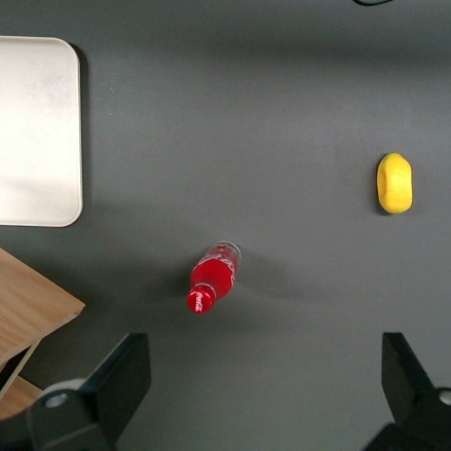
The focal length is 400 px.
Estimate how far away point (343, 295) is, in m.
0.609
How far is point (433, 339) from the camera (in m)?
0.620
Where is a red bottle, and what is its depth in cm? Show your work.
Pixel: (214, 273)
Edge pixels: (197, 265), (229, 290)
Size in pixels = sqrt((229 - 197)^2 + (290 - 265)^2) = 41 px
Actual size ≈ 4.9 cm
Depth = focal length * actual size / size in pixels = 400 * 4.9 / 41 = 47.8 cm
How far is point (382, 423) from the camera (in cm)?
63.5
